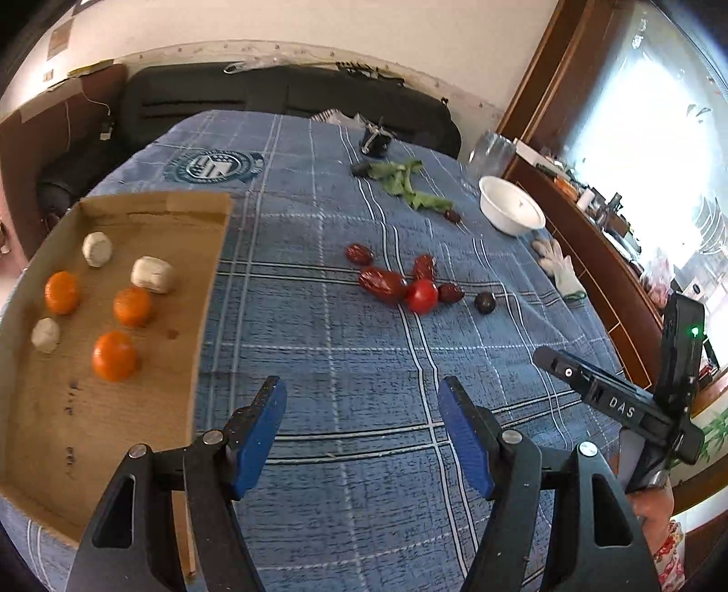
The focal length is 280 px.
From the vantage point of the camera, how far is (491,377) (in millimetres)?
236

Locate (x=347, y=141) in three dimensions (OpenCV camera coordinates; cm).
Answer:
(-3.3, -35.2, 52.2)

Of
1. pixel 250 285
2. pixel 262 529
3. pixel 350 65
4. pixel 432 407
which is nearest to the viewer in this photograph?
pixel 262 529

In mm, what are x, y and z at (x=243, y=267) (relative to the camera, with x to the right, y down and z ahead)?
(-108, -35, 234)

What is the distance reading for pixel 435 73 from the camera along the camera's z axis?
108.5cm

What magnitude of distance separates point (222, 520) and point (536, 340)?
35.4 centimetres

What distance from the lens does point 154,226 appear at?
0.734ft

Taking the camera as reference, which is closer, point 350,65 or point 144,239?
point 144,239

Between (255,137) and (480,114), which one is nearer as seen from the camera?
(255,137)

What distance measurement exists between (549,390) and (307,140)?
0.571 meters

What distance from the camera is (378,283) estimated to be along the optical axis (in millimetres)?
246

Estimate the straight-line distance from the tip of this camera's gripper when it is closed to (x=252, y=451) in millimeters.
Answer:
72

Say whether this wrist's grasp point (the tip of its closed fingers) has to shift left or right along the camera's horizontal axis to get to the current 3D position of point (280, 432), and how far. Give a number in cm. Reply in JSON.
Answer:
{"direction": "left", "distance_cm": 5.2}

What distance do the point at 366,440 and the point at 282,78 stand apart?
1395 millimetres

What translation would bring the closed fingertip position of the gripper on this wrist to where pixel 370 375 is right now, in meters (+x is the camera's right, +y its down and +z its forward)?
(0.006, 0.016, 0.073)

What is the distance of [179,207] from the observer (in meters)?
0.226

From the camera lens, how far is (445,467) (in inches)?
6.74

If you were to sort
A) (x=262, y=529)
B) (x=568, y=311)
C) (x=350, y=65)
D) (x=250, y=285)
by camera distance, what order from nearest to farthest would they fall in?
(x=262, y=529)
(x=250, y=285)
(x=568, y=311)
(x=350, y=65)

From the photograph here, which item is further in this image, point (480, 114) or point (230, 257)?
point (480, 114)

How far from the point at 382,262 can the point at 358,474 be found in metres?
0.207

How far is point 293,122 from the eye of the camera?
0.526 m

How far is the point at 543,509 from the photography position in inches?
6.23

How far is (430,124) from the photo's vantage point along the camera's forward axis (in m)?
1.139

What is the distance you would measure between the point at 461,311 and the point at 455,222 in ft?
0.625

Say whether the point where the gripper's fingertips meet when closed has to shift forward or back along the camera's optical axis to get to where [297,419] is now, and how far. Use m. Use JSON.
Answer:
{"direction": "forward", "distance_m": 0.038}

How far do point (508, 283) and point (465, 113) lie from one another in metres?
1.454

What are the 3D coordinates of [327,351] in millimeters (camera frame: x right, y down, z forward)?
(-26, 34, 208)
